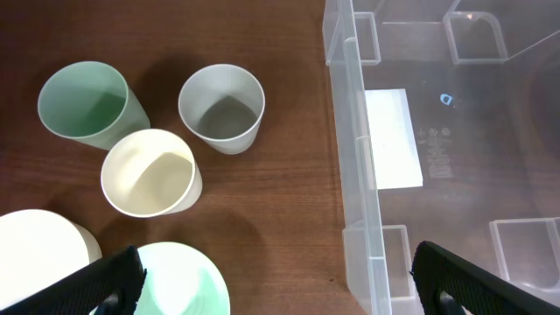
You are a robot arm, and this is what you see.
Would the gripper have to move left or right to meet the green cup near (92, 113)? Left.
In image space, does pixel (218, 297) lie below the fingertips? Yes.
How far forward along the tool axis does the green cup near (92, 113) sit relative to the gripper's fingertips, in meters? 0.226 meters.
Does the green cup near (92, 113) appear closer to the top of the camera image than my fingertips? Yes.
